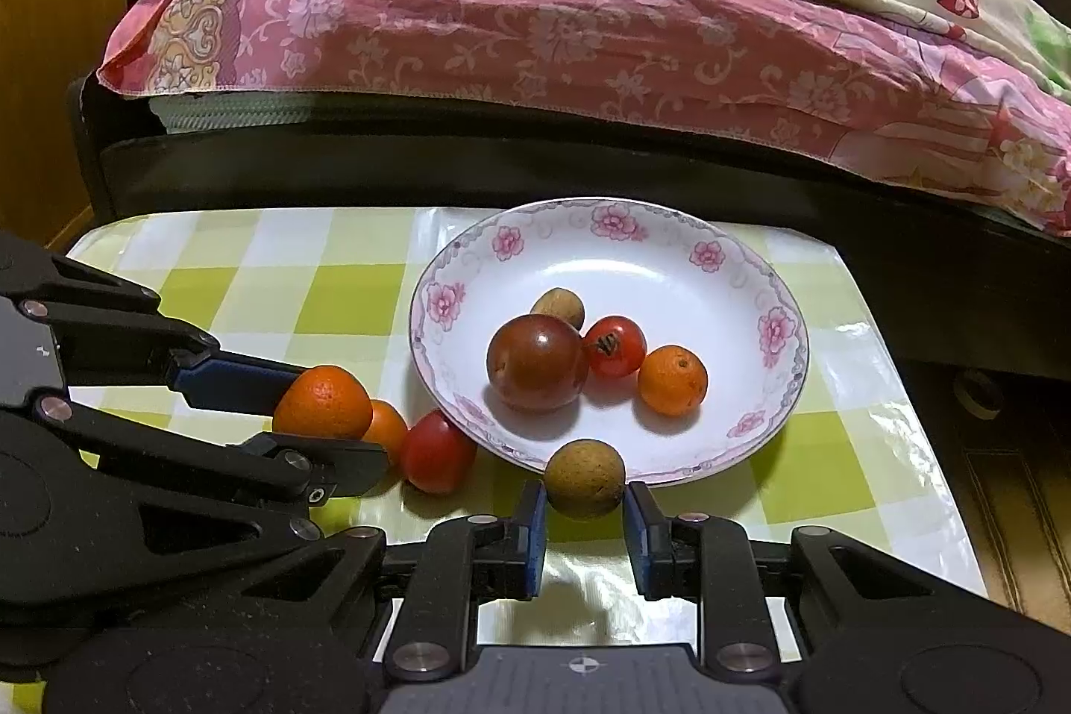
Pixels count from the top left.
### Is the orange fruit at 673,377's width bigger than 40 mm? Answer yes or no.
No

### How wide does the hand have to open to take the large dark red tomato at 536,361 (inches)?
1.6 in

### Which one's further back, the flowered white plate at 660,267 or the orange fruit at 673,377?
The flowered white plate

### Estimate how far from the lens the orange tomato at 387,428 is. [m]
0.206 m

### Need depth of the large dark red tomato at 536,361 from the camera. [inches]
8.5 in

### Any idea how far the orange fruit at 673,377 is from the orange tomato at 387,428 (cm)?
11.9 cm

